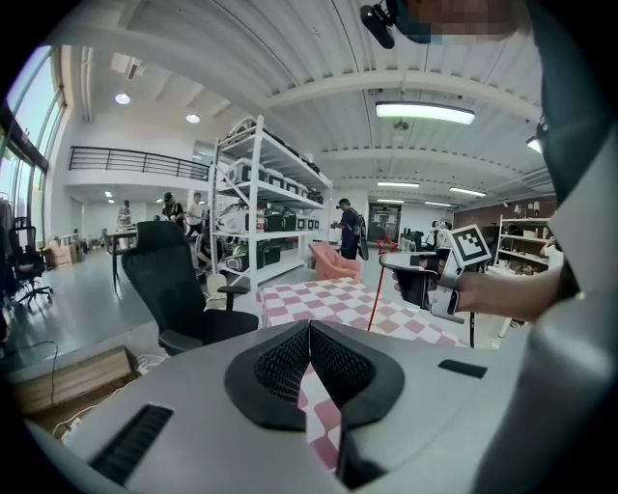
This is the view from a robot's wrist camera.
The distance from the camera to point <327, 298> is 0.716 meters.
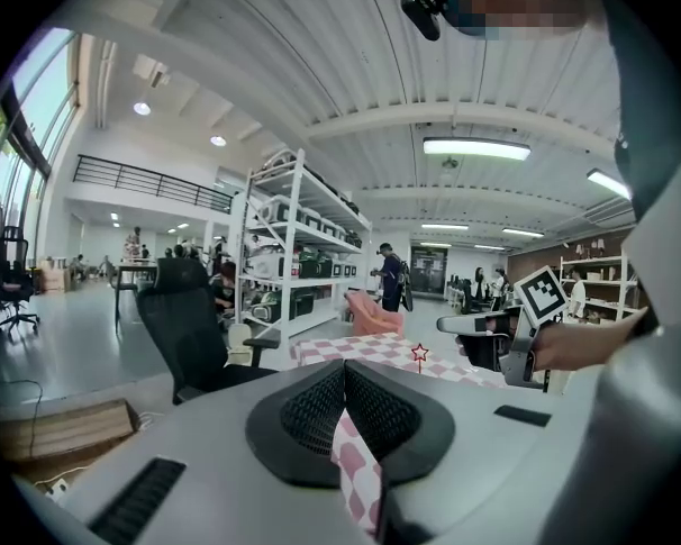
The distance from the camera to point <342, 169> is 2.706 meters.
